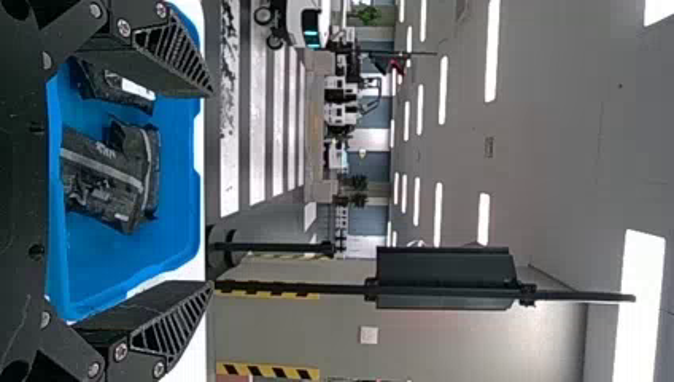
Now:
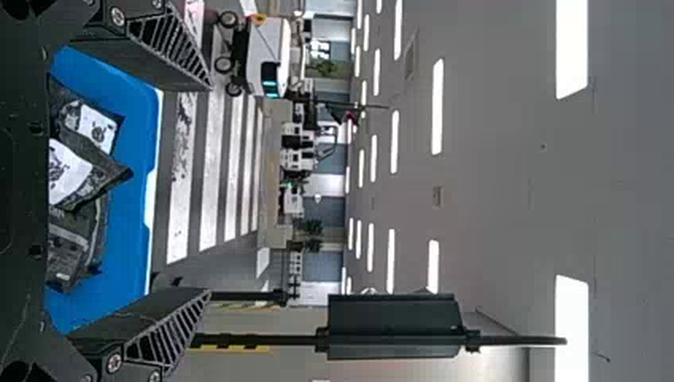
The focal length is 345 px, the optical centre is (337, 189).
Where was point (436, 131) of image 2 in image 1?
[490, 76]
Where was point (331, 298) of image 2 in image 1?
[379, 250]
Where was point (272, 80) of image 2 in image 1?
[313, 29]
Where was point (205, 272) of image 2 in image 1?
[257, 226]
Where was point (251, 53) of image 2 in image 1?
[291, 1]
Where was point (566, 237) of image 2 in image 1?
[642, 188]
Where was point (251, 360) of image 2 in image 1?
[303, 307]
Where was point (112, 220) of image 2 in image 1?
[163, 167]
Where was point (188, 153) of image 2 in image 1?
[234, 109]
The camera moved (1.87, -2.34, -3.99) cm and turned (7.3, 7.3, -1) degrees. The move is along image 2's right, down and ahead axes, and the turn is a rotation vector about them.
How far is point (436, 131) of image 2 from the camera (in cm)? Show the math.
Same point in image 1: (490, 76)
Lens distortion: small
Corrected for the turn = (490, 76) rotated by (-7.3, -7.3, 1) degrees = (438, 129)
Disparity in x = 438 - 436 = 2 px, too small to triangulate
Estimated depth ~ 472.5 cm
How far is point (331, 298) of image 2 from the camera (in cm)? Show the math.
Same point in image 1: (379, 250)
Lens distortion: small
Corrected for the turn = (379, 250) rotated by (-7.3, -7.3, 1) degrees = (334, 296)
Disparity in x = 334 - 331 = 3 px, too small to triangulate
Estimated depth ~ 187.1 cm
